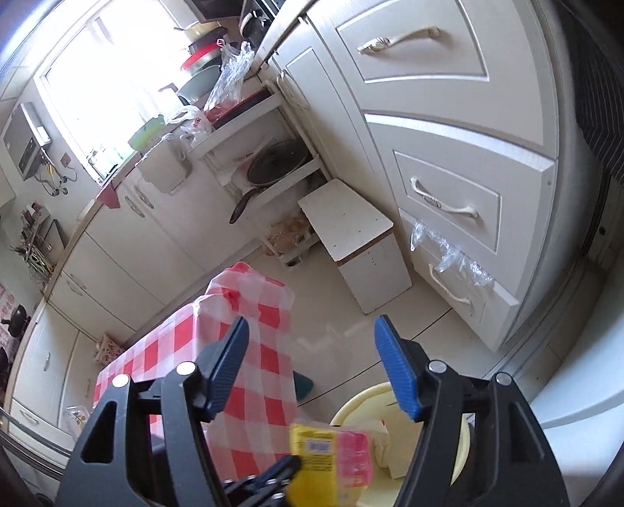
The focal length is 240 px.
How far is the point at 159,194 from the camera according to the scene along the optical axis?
0.88 metres

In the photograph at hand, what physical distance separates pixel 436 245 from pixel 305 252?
2.158 feet

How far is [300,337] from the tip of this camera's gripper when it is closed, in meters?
0.67

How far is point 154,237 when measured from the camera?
0.97 m

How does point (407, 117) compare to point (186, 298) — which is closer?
point (407, 117)

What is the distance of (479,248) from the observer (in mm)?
286

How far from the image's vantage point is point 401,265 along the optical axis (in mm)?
629

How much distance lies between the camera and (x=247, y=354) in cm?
41.2

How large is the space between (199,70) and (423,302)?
1.42 metres

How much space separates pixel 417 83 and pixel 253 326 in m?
0.50

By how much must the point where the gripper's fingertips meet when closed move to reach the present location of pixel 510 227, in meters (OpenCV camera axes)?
(0.224, -0.075, 0.072)

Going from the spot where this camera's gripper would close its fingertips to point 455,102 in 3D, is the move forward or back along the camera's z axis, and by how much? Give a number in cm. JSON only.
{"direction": "forward", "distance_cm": 4.1}

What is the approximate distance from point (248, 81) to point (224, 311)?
80.2 cm

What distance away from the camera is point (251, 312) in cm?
49.6

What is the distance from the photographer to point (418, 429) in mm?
343

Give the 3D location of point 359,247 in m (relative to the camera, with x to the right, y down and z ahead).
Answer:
(0.109, -0.031, 0.543)

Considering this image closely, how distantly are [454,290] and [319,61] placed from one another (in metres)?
0.53

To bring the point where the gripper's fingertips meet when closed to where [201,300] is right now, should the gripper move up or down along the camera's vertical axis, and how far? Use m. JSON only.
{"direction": "down", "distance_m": 0.034}

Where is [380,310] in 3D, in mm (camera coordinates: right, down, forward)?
(207, 148, 695)

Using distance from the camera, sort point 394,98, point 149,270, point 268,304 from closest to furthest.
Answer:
1. point 394,98
2. point 268,304
3. point 149,270

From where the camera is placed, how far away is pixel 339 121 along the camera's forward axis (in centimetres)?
47.4

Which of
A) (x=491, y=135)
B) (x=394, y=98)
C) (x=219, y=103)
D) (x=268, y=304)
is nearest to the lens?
(x=491, y=135)

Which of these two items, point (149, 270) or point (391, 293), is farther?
point (149, 270)

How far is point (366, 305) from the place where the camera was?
684 mm

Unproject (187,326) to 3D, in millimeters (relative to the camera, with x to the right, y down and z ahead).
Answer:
(-210, 110, 357)

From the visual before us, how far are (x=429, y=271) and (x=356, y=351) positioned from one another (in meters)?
0.30

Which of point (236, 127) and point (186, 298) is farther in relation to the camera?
point (186, 298)
